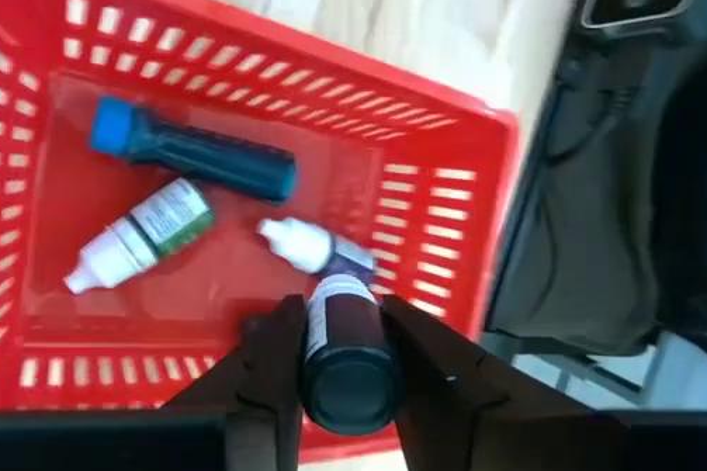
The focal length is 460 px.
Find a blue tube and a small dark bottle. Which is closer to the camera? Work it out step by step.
Blue tube: at (252, 168), depth: about 14.5 cm
Small dark bottle: at (352, 388), depth: about 7.6 cm
Comparison: 7.6 < 14.5
Answer: small dark bottle
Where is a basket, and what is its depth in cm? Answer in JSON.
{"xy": [20, 346], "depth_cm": 13.9}
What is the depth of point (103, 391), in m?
0.133
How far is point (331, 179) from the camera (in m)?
0.183
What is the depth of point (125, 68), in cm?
12.9
